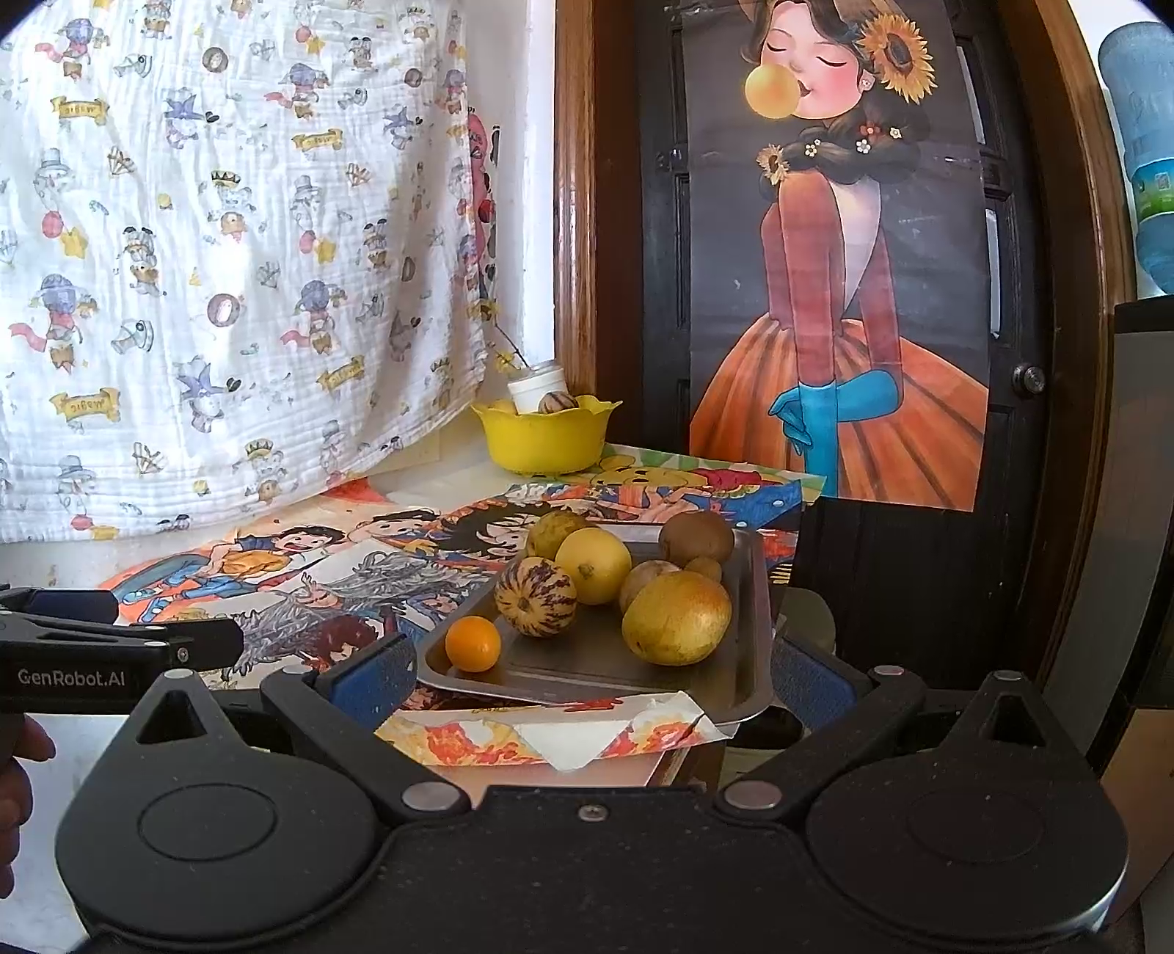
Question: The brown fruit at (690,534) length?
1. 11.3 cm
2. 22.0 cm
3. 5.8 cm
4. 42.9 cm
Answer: 3.

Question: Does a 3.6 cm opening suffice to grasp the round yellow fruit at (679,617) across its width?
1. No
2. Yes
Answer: 1.

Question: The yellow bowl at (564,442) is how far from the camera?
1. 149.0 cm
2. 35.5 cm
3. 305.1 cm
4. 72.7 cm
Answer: 4.

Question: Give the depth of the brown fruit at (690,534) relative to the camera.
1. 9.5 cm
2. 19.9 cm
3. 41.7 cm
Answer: 3.

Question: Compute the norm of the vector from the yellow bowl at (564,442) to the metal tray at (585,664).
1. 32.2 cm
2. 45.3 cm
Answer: 2.

